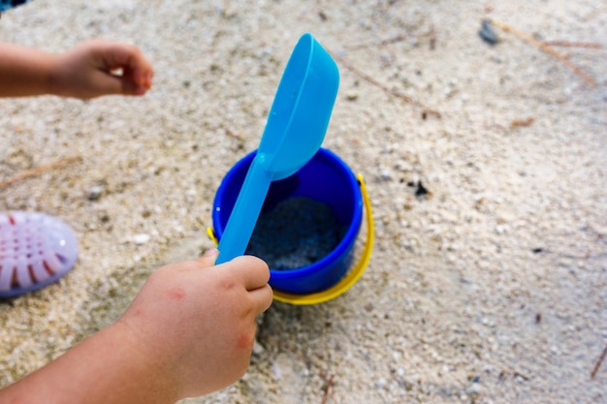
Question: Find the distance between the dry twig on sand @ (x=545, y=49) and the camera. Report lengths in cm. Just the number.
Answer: 79.8

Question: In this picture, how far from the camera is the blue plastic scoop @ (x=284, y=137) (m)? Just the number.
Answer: 0.555

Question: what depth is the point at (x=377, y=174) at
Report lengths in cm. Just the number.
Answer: 72.7

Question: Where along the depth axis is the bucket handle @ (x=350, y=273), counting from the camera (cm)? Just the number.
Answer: 64.3

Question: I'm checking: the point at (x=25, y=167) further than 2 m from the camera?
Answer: No.

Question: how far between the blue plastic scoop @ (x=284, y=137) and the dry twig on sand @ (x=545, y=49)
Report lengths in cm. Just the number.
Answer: 36.4

